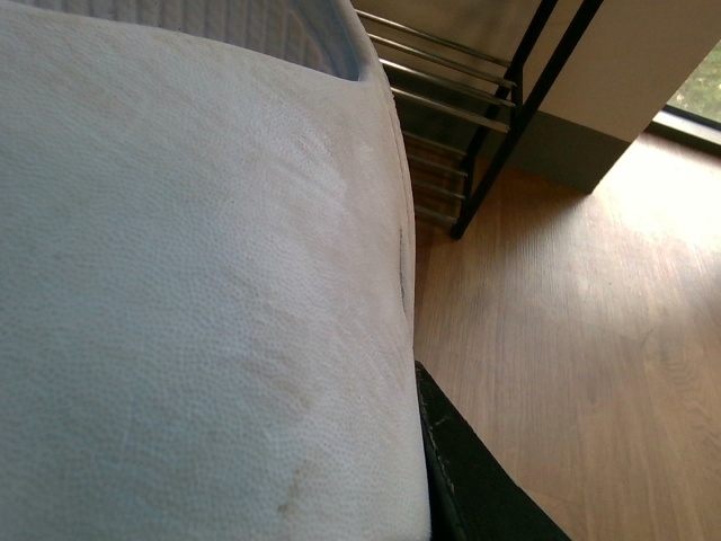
the spot at pixel (170, 91) z distance from camera:
6.2 centimetres.
line length the spot at pixel (688, 451) to the spot at pixel (686, 487):
5.4 centimetres.
d(the spot at pixel (322, 228), the spot at pixel (610, 306)):
78.2 centimetres.
measured depth of the spot at pixel (688, 451):
59.7 centimetres.
the spot at pixel (322, 228) z distance from camera:
6.5 centimetres.
